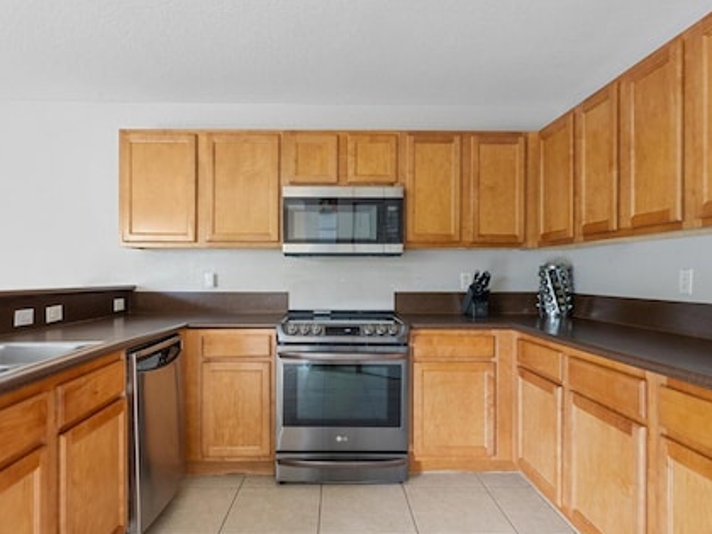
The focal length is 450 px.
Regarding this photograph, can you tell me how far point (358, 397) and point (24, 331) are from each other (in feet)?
5.50

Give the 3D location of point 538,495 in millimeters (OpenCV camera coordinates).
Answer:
(929, 1178, 2353)

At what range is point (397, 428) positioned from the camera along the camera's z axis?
8.20ft

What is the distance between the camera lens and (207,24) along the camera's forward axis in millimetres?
2157

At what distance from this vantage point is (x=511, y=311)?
3.26 m

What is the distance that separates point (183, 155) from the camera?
278cm

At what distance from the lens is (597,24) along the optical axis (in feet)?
7.38

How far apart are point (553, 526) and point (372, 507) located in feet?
2.72

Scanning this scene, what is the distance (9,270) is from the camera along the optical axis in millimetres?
3082

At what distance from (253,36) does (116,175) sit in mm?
1568

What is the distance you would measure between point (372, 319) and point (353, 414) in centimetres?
57

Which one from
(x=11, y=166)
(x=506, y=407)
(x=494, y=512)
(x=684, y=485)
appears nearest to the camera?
(x=684, y=485)

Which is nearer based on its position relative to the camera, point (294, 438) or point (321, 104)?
point (294, 438)

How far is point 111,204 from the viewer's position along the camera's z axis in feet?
10.3

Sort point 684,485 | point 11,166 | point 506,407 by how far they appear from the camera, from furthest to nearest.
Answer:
1. point 11,166
2. point 506,407
3. point 684,485

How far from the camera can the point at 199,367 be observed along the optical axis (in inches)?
99.0

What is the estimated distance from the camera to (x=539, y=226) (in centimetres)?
291

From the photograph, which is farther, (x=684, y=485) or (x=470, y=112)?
(x=470, y=112)

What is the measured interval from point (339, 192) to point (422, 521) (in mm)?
1808

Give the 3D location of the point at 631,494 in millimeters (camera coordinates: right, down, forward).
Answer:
(956, 794, 1613)

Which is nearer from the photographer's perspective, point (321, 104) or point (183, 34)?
point (183, 34)

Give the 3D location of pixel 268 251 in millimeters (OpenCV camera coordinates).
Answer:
(-616, -103, 3146)

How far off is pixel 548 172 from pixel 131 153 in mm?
2548
